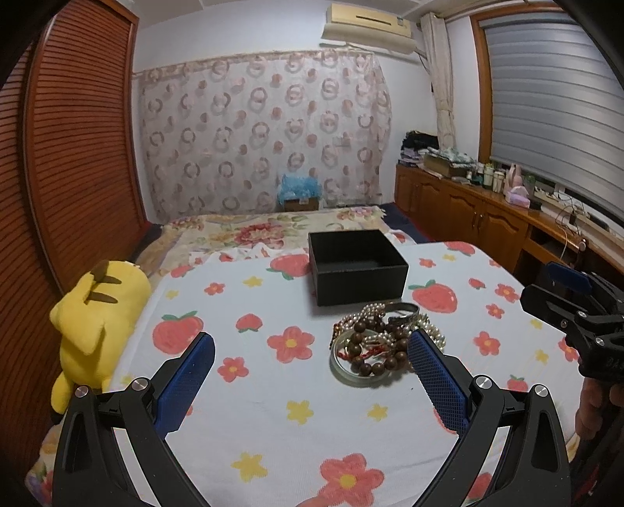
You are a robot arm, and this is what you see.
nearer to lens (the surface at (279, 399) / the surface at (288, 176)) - The surface at (279, 399)
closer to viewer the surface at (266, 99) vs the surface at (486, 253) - The surface at (486, 253)
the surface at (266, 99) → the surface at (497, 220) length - 7 feet
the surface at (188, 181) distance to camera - 6 feet
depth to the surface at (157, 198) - 6 feet
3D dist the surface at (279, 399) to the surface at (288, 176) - 7 feet
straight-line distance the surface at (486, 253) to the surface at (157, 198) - 9 feet
